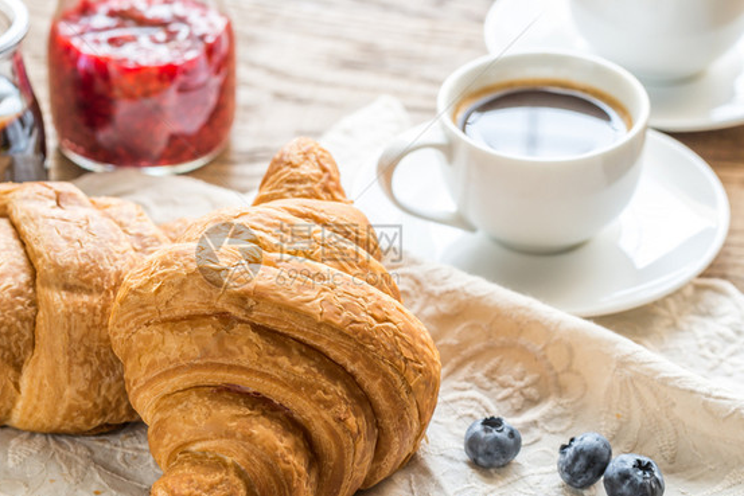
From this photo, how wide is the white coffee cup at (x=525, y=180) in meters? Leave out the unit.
0.066
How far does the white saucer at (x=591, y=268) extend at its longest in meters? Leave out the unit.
0.122
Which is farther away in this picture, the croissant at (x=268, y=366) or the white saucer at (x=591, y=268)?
white saucer
